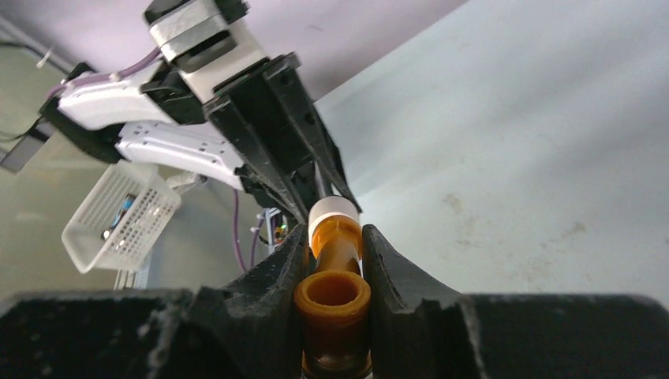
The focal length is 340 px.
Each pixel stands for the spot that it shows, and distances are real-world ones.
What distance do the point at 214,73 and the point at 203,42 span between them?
0.030m

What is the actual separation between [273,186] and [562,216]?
0.331 meters

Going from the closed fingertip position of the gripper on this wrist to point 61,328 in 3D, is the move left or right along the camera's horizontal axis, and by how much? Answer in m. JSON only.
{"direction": "left", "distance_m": 0.026}

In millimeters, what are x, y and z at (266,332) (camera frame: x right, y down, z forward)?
(-13, 26, 61)

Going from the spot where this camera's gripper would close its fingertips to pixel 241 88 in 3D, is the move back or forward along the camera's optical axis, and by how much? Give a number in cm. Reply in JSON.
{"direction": "forward", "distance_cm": 8.8}

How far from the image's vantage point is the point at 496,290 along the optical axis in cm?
38.0

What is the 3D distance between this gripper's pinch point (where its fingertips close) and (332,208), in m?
0.028

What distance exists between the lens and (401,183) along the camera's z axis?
526 millimetres

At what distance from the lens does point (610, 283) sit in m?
0.330

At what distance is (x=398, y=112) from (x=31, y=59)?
2.197ft

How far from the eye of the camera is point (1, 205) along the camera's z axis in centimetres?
109.4

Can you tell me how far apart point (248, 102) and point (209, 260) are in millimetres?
506

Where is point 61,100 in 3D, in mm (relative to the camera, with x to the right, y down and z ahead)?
(-356, -115, 433)

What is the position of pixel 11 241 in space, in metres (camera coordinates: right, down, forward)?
(-1.087, 0.171, 1.120)

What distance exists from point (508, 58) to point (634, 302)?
0.608 m

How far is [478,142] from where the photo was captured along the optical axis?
49.1 cm

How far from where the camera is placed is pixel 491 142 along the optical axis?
0.480 meters

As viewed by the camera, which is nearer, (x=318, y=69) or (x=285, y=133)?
(x=285, y=133)

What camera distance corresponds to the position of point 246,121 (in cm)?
24.4

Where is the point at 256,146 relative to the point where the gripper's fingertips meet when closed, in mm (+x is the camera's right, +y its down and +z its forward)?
(-58, -50, 99)

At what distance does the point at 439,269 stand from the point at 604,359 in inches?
16.50

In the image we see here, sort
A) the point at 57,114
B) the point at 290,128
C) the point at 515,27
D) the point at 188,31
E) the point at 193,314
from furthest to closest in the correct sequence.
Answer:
the point at 515,27 > the point at 57,114 > the point at 290,128 > the point at 188,31 > the point at 193,314

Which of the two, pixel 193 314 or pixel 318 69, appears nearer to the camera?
pixel 193 314

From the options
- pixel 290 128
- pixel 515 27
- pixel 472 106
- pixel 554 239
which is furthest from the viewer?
pixel 515 27

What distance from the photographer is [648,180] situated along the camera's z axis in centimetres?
35.9

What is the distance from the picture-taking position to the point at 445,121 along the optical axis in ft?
1.782
